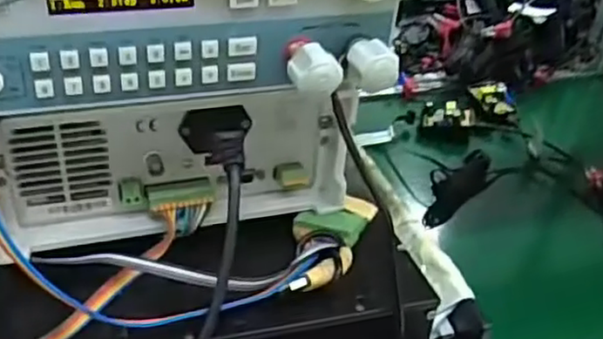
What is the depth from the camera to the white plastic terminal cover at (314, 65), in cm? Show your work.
Opposite edges: (286, 69), (342, 69)
Real size across the view ≈ 2.6 cm
Size in pixels = 342 − 286 = 56 px
Focal length ≈ 660 px
Depth = focal length × real size ÷ size in pixels = 660 × 2.6 ÷ 56 = 30.6 cm
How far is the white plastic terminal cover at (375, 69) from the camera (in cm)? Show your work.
Opposite edges: (372, 38), (372, 93)
Real size across the view ≈ 2.6 cm
Size in pixels = 93 − 38 = 55 px
Depth = focal length × real size ÷ size in pixels = 660 × 2.6 ÷ 55 = 31.2 cm
